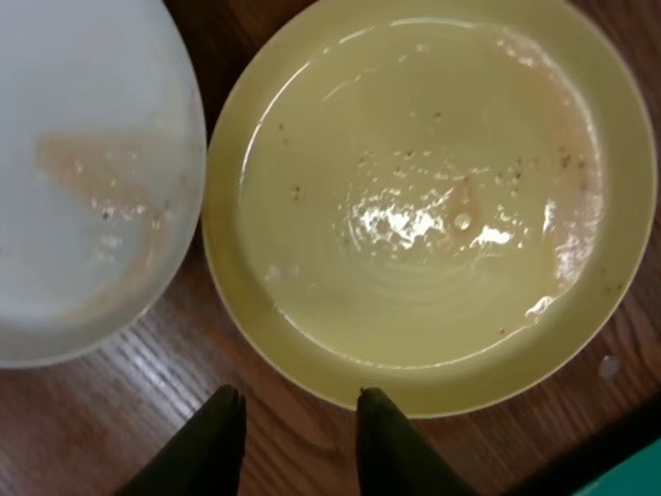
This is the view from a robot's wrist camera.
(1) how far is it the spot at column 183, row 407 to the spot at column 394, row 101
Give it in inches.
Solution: Best guess: 7.1 in.
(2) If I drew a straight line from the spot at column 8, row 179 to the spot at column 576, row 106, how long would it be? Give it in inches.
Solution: About 10.1 in, straight-line.
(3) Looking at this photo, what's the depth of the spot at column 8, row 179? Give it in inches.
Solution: 7.6 in.
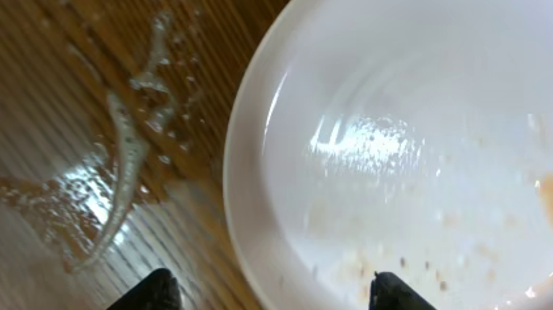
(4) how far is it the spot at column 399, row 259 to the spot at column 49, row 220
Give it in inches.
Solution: Best guess: 6.6 in.
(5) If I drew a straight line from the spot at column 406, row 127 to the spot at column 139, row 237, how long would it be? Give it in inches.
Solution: About 5.3 in, straight-line.
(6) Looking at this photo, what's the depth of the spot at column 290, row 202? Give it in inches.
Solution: 7.5 in.
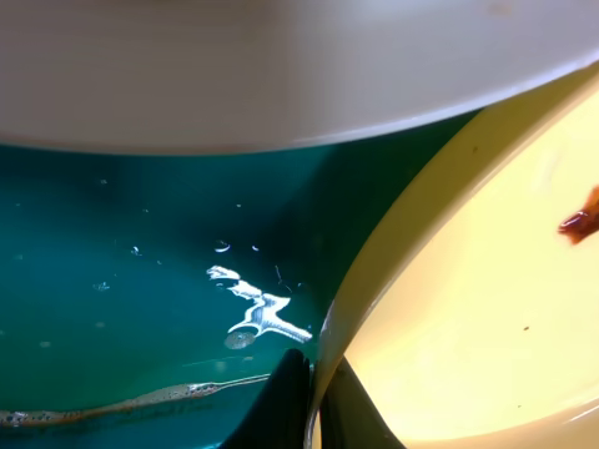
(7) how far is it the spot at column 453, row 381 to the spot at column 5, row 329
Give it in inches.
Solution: Best guess: 5.1 in.
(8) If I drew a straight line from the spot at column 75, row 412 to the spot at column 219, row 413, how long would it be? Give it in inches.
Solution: About 1.6 in, straight-line.
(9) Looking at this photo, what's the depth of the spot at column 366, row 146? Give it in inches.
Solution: 3.2 in.
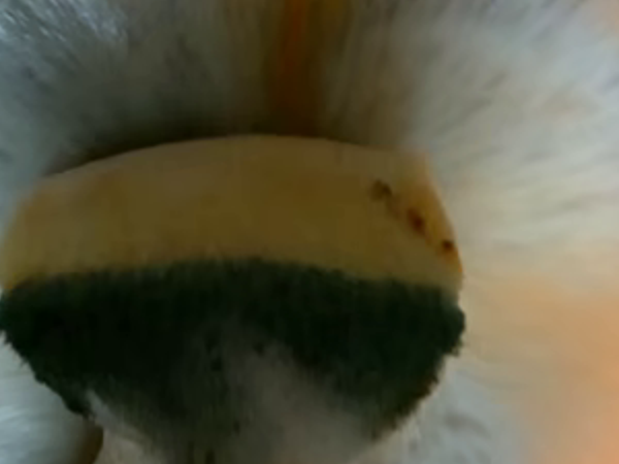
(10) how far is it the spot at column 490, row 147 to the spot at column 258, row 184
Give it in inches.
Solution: Best guess: 1.6 in.
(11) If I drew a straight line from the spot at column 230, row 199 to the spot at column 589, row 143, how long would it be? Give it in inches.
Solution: About 2.3 in, straight-line.
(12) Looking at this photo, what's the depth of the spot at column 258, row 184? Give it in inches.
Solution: 3.2 in.
